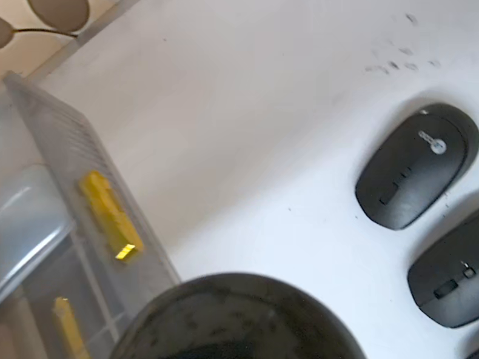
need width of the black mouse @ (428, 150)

5.5 cm

